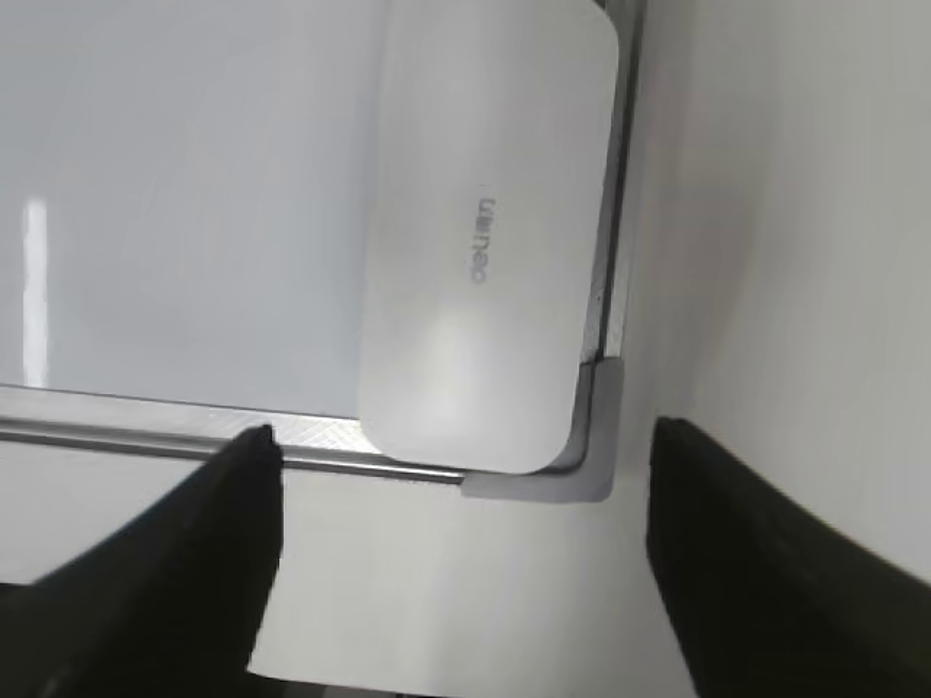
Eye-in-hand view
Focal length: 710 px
Comparing the eraser @ x=488, y=240 with the blackboard @ x=176, y=191, the fingertips are nearer to the eraser.
